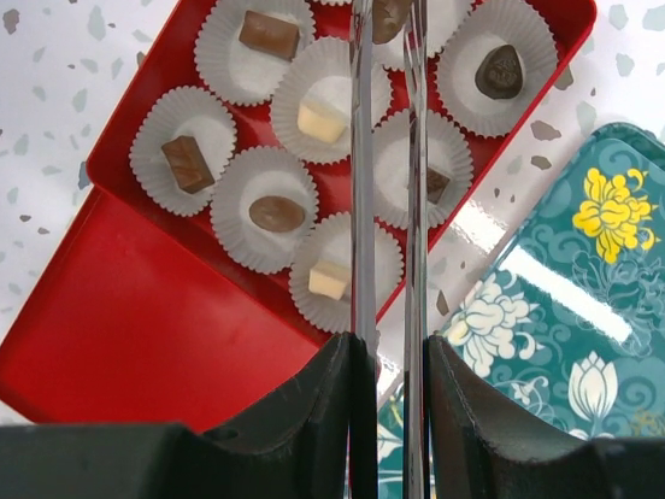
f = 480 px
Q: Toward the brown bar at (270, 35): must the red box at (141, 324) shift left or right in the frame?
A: Right.
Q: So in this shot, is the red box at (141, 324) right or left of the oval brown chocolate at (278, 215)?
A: Left.
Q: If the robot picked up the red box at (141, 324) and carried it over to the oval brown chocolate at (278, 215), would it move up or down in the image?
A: Up.
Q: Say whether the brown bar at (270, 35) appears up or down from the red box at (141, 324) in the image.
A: Up.
